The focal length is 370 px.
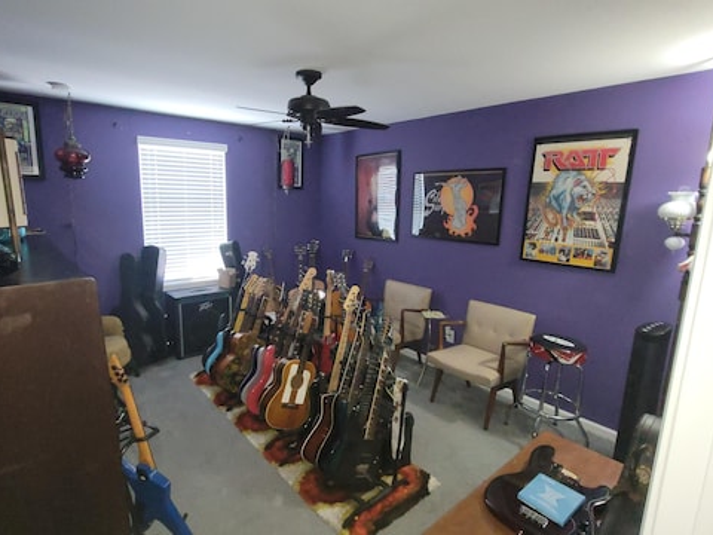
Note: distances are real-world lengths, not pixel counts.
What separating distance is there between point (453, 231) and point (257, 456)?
254cm

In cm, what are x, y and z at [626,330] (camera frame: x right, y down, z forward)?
(185, 44, 272)

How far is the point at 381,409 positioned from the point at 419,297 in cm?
179

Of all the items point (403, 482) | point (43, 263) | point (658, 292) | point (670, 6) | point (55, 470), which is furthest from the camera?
point (658, 292)

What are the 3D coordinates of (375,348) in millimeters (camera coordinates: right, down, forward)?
(102, 502, 2281)

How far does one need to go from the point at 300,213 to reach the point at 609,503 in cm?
416

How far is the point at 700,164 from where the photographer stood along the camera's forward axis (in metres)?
2.39

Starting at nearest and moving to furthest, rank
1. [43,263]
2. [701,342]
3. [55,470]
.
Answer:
[701,342], [55,470], [43,263]

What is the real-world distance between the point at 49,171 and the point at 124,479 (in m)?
3.02

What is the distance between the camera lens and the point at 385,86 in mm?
2628

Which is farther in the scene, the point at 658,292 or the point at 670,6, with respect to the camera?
the point at 658,292

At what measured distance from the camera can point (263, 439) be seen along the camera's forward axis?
247 centimetres

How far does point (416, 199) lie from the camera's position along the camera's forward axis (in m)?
3.84

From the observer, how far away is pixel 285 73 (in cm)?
231

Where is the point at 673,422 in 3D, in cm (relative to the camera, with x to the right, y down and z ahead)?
(35, 17, 44)

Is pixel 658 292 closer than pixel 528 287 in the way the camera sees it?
Yes

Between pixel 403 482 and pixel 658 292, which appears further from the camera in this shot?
pixel 658 292

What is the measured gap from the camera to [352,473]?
202cm

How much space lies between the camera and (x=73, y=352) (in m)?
0.97

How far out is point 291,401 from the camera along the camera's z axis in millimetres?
2356

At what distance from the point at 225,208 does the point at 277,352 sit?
80.3 inches

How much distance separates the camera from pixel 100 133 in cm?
311

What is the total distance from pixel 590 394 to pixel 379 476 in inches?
70.9
